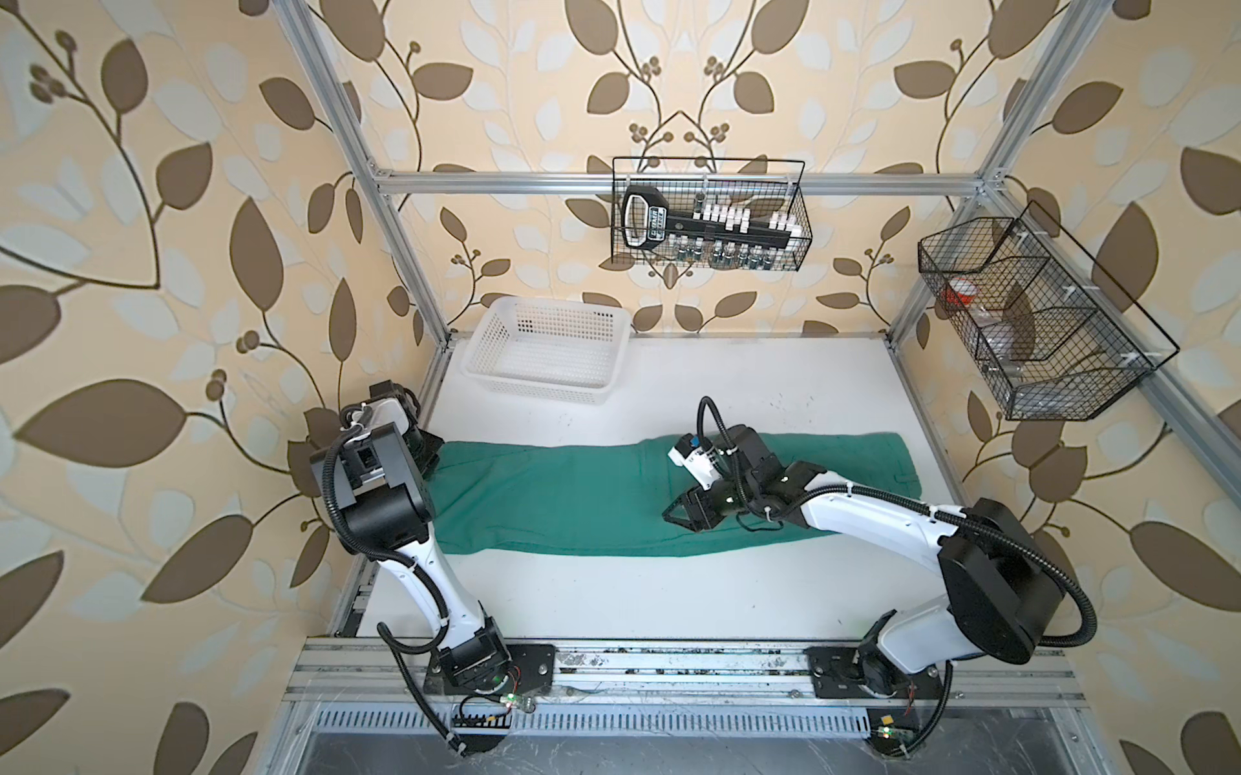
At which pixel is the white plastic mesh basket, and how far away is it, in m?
(570, 352), 1.192 m
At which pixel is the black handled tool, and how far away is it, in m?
(647, 224), 0.870 m
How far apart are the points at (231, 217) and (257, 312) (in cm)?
13.0
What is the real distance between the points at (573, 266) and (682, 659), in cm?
82.4
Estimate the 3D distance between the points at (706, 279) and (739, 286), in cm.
8.6
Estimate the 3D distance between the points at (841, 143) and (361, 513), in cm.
97.7
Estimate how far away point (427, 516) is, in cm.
54.7
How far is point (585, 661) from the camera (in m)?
0.77
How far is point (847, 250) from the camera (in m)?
1.07
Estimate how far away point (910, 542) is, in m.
0.50
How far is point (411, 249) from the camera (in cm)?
107.2
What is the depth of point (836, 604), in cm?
81.2
